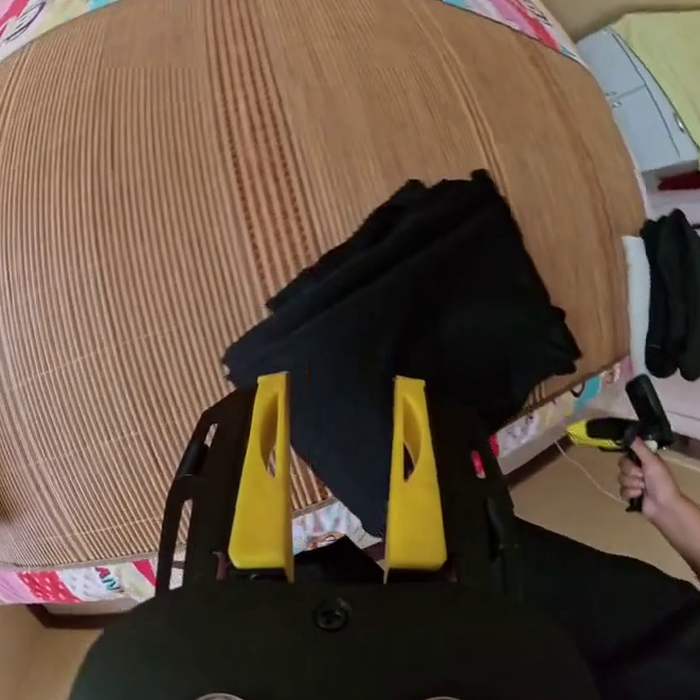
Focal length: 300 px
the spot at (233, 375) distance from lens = 338mm.
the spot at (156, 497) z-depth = 314mm.
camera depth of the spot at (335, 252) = 365mm.
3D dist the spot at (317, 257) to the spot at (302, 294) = 60mm.
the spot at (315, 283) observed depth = 349mm.
